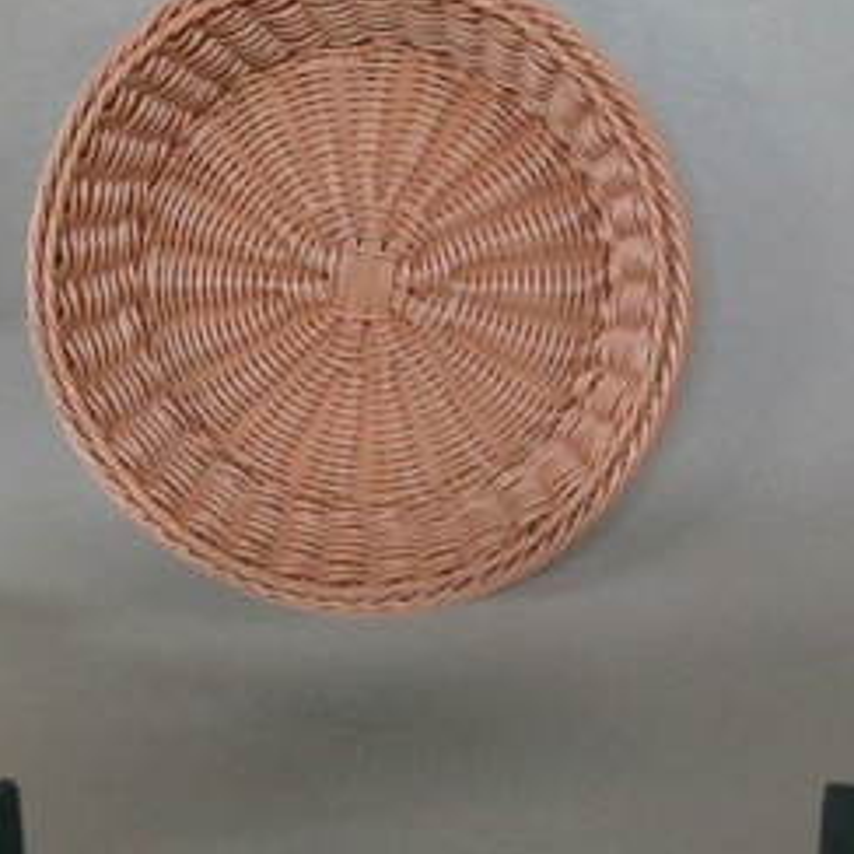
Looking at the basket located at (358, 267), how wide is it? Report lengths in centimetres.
roughly 29.1 centimetres
